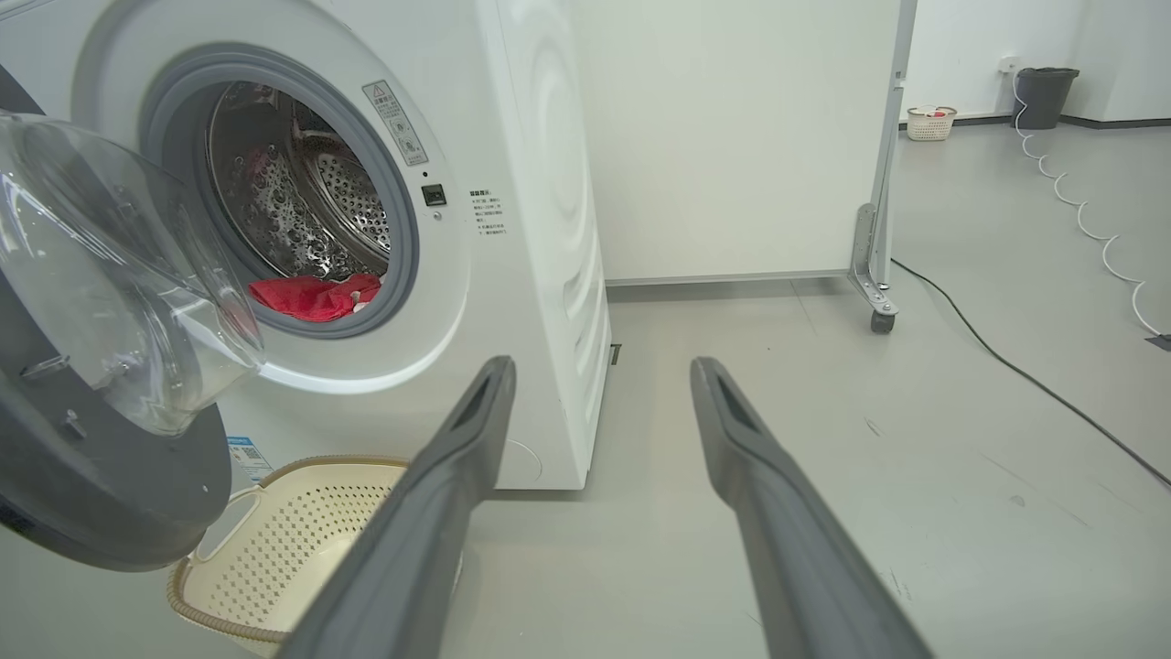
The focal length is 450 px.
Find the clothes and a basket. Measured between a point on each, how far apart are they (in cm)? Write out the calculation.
Clothes: at (315, 296), depth ~ 58.4 cm
Basket: at (284, 539), depth ~ 56.3 cm
Gap across the image ~ 31.6 cm
Depth gap = 58.4 - 56.3 = 2.1 cm
Straight-line distance = sqrt(gap across the image**2 + depth gap**2) = sqrt(31.6**2 + 2.1**2) = 31.7 cm
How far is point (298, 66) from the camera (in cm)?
38.7
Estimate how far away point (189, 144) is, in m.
0.48
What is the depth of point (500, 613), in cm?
50.8
